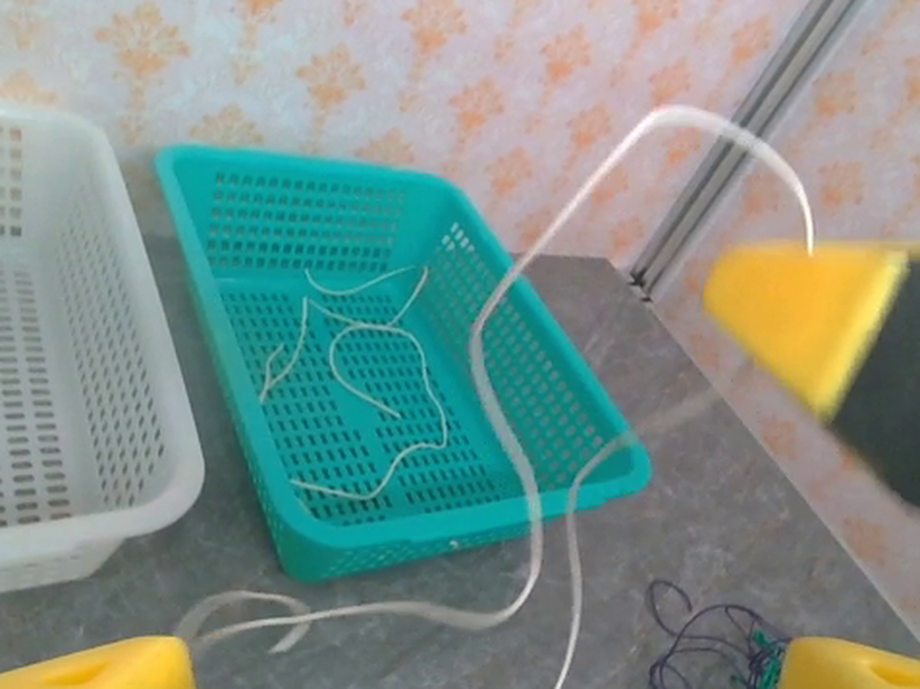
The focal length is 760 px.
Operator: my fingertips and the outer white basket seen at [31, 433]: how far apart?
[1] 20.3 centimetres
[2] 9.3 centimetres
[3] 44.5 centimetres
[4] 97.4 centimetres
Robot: 3
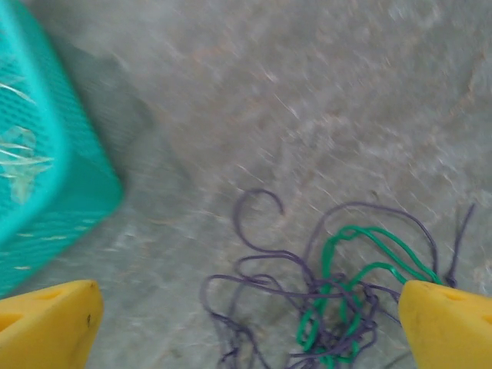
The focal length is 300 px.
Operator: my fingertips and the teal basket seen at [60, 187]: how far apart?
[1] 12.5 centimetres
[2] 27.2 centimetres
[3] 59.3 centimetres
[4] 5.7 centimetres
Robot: 1
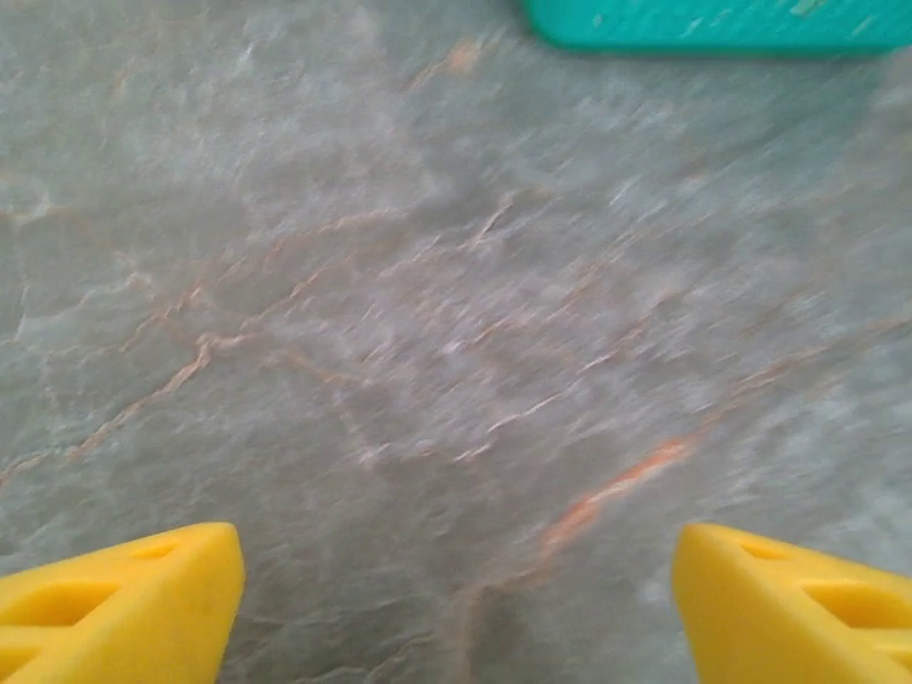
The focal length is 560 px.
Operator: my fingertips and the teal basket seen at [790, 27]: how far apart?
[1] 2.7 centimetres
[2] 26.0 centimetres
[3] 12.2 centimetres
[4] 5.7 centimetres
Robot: 2
